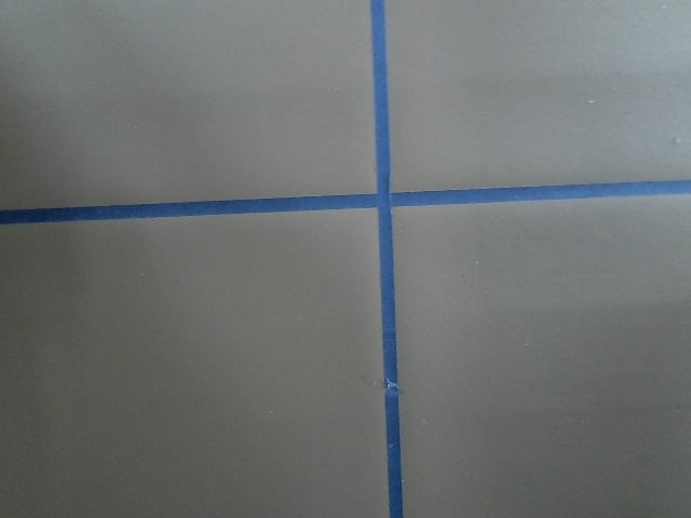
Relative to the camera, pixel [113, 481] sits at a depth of 37.1 cm.
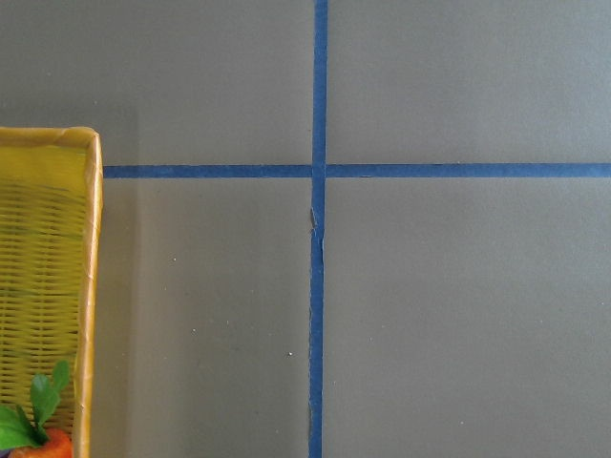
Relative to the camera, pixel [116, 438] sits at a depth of 34.8 cm.
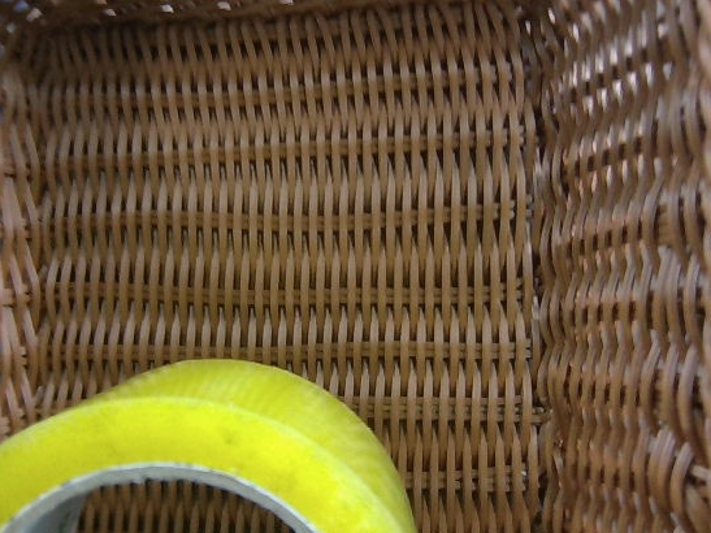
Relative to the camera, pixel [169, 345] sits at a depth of 20.8 cm.
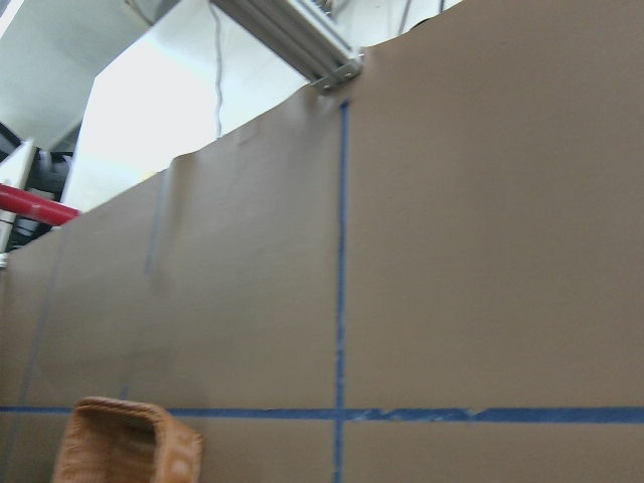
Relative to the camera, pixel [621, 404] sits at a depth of 29.3 cm.
